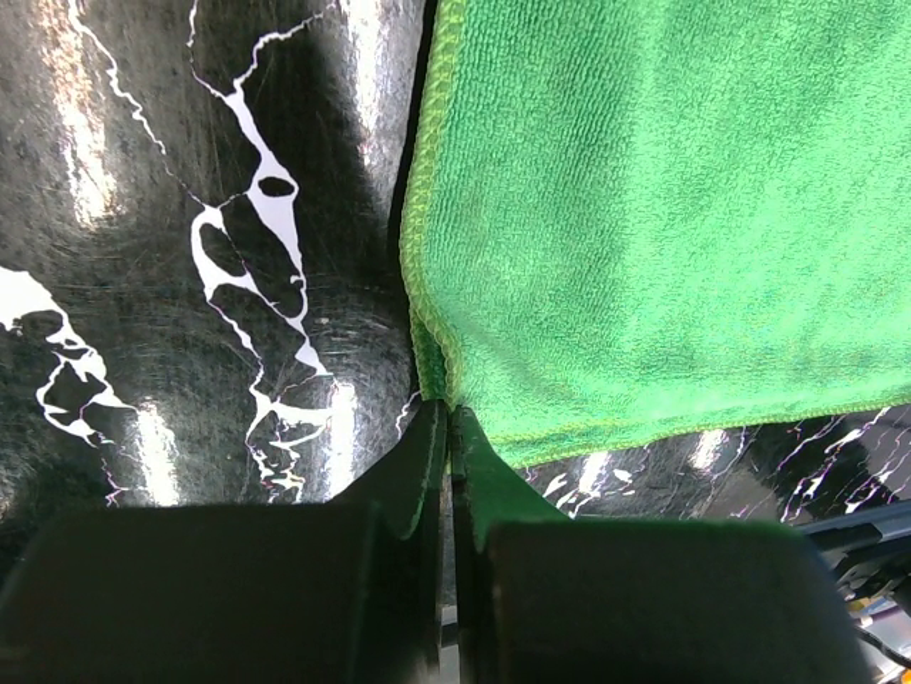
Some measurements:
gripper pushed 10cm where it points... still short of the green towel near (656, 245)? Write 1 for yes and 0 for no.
0
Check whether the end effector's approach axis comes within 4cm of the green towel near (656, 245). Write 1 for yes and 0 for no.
0
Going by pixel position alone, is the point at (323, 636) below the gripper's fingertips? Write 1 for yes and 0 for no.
1
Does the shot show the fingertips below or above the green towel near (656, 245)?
below
